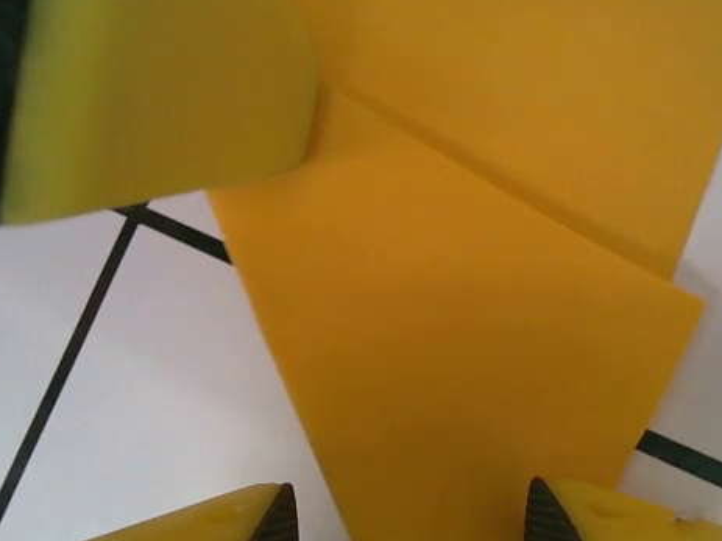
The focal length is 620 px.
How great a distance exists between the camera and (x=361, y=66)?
0.130 metres

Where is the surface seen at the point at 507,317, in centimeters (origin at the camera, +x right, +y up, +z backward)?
(2.7, -0.9, -11.1)

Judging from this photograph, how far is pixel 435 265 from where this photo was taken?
0.383ft

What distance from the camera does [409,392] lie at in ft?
0.374

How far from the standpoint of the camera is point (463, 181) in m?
0.118

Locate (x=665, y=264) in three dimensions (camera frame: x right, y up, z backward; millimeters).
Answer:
(53, 1, -104)

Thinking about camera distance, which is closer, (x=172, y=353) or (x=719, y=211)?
(x=719, y=211)

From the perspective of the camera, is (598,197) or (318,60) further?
(318,60)

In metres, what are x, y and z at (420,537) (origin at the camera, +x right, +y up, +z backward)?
(0.011, -0.048, -0.108)

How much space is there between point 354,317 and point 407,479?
0.032 m

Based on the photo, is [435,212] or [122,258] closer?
[435,212]

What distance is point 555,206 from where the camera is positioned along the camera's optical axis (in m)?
0.112

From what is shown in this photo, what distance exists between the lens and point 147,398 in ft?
0.434

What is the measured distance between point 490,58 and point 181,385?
92 millimetres

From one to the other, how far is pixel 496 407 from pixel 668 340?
3.2cm

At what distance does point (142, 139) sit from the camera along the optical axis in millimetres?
56

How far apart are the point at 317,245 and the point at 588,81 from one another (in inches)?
2.40

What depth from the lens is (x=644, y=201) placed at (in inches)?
4.21

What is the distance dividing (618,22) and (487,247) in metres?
0.049

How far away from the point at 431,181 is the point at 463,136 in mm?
11

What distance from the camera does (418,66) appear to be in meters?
0.126
